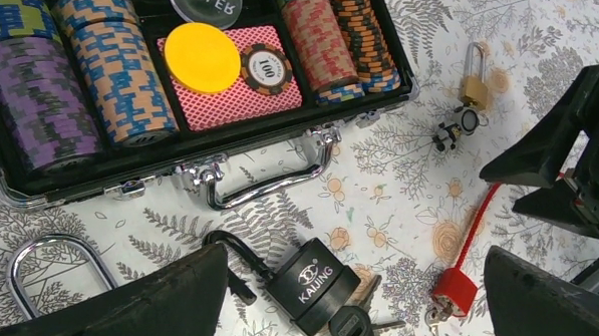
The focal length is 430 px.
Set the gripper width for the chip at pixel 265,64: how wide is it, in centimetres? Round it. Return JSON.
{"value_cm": 4}

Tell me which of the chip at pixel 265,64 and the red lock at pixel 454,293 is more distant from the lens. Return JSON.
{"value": "red lock"}

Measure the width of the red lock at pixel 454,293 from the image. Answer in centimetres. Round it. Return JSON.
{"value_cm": 4}

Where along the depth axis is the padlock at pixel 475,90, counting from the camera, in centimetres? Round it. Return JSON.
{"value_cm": 45}

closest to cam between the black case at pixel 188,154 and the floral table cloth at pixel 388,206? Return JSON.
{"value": "black case"}

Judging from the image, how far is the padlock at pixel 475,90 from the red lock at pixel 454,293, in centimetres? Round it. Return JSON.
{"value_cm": 21}

